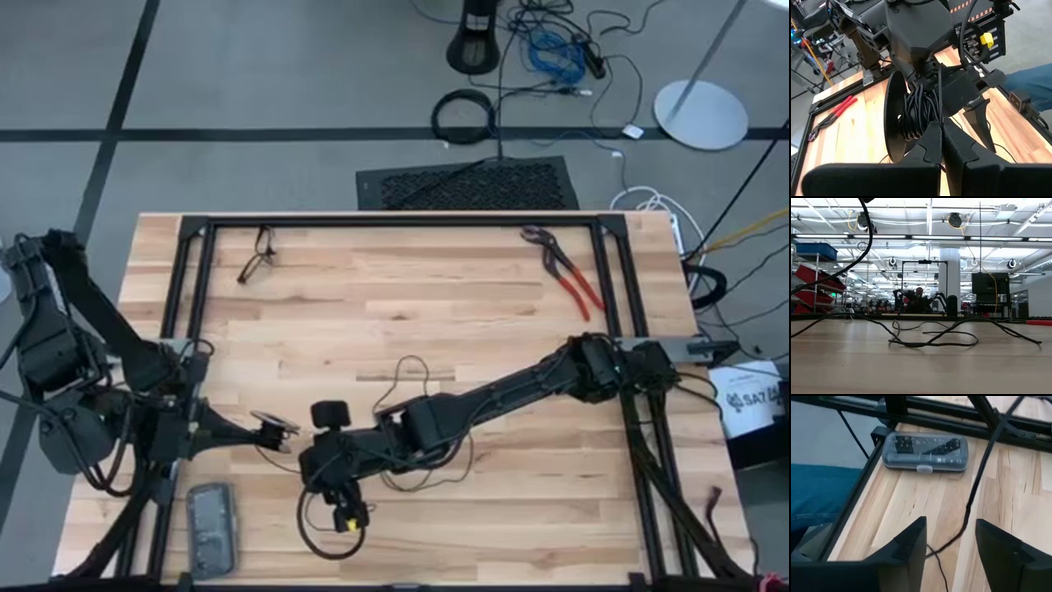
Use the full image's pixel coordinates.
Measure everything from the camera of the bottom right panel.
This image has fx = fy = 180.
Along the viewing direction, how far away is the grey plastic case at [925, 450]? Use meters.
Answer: 0.321 meters
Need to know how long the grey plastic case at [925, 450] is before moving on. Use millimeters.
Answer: 157 millimeters
